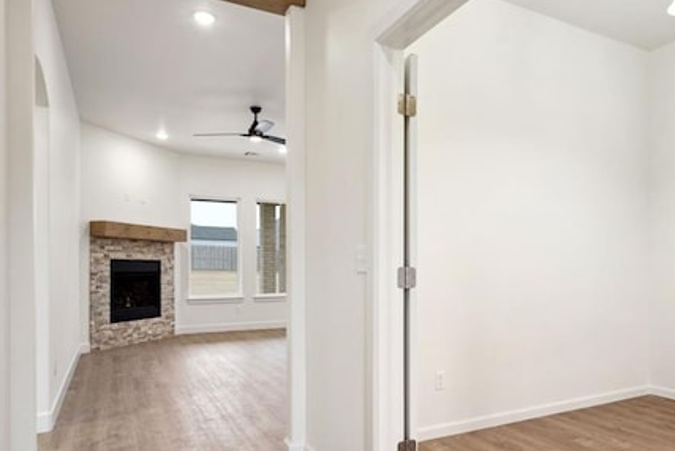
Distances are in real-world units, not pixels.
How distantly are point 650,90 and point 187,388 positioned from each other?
4.90 m

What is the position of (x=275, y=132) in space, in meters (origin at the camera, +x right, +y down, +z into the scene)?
(-0.85, -1.31, 7.31)

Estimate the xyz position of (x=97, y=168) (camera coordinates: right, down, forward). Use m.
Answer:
(-3.14, -0.72, 6.92)

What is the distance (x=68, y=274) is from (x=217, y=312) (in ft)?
11.8

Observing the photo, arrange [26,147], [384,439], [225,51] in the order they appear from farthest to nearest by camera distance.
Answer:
[225,51]
[26,147]
[384,439]

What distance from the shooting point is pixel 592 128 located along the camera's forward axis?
152 inches

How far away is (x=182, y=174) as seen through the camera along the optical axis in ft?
27.7

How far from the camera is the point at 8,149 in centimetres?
225

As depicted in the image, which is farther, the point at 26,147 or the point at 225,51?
the point at 225,51

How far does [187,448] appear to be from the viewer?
2997 millimetres

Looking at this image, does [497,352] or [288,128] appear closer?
[288,128]

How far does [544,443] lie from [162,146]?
703cm

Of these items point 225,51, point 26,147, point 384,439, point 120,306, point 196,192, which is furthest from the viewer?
point 196,192

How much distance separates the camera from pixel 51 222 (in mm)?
4053

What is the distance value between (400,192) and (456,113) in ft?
5.02

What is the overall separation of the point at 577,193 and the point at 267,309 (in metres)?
6.32

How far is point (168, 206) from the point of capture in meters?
8.14

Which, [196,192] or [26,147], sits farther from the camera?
[196,192]

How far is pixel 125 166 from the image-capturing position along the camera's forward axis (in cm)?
740

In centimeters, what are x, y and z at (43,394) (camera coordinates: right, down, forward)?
(-199, 116, 348)

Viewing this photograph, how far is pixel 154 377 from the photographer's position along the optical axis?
16.6ft

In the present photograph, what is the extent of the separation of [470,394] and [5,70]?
3056 millimetres

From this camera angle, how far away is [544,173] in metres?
3.61
